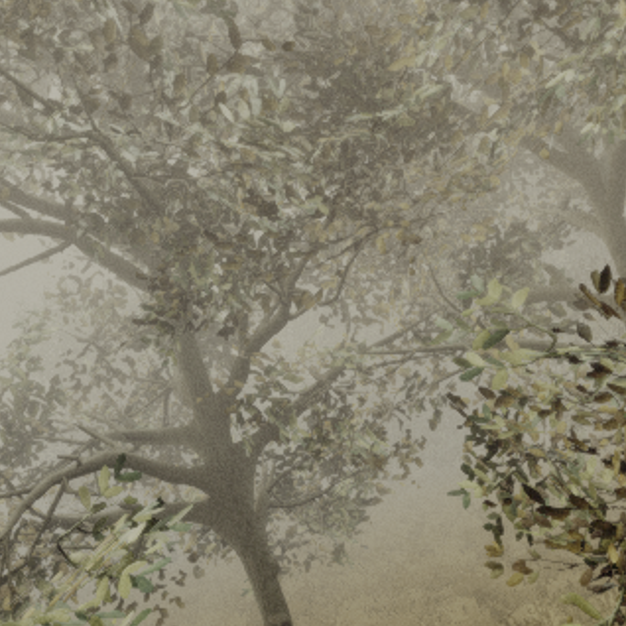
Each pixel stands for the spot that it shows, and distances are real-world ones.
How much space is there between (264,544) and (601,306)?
630 centimetres

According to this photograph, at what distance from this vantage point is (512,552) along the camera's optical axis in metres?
12.5

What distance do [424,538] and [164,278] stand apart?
41.5 feet

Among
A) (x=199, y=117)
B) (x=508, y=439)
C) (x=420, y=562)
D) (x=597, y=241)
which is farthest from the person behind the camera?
(x=597, y=241)

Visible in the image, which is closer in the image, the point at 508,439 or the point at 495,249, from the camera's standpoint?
the point at 508,439

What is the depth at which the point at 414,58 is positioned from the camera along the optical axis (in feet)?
16.9

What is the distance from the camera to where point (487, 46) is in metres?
7.19

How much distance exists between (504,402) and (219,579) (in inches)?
853

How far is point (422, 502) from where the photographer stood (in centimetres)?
2570

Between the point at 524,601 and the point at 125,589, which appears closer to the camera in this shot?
the point at 125,589

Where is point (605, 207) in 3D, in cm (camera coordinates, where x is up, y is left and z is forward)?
(128, -361, 790)

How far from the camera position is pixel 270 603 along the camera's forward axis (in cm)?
785

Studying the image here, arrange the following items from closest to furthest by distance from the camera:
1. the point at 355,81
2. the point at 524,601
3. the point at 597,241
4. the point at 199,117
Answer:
the point at 199,117, the point at 355,81, the point at 524,601, the point at 597,241

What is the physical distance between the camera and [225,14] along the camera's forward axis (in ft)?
15.8

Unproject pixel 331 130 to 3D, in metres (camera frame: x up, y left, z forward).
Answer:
(1.81, -0.18, 6.39)

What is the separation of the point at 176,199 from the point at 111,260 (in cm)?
215

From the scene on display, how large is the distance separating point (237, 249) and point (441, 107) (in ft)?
9.20

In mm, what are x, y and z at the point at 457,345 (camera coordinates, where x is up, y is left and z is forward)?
(-436, -1860, 8130)

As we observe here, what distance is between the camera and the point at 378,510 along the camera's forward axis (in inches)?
1087

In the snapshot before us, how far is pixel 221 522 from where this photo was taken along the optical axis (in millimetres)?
8252

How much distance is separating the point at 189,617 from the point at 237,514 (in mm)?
11153

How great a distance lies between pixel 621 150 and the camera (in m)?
7.28

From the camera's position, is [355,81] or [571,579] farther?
[571,579]
